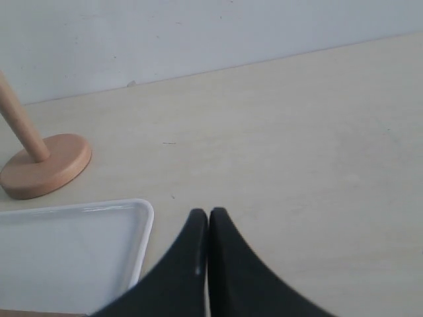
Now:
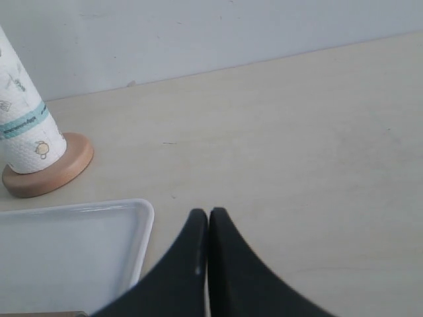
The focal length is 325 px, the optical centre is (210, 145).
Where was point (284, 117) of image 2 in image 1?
[283, 117]
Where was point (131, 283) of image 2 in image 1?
[130, 283]
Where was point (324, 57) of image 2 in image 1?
[322, 57]
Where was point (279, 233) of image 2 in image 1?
[279, 232]
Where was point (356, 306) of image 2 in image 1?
[357, 305]
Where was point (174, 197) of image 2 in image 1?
[173, 197]
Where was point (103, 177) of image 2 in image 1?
[102, 177]
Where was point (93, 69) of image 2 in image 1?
[91, 70]
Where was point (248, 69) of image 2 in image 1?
[247, 69]
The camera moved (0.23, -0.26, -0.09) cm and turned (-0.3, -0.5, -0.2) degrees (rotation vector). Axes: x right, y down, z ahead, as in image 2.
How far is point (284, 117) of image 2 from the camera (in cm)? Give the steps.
Match in image 1: (283, 117)
Lens distortion: small
Corrected for the turn = (283, 117) rotated by (0.3, 0.5, 0.2) degrees = (286, 115)
Shift in x = 286 - 284 = 2 px, too small to triangulate
Depth by eye ≈ 49.0 cm
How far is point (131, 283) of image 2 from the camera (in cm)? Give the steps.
Match in image 1: (130, 283)
Lens distortion: small
Corrected for the turn = (130, 283) rotated by (0.3, 0.5, 0.2) degrees = (133, 280)
Shift in y = 280 - 283 = -3 px, too small to triangulate
Depth by eye ≈ 30.9 cm
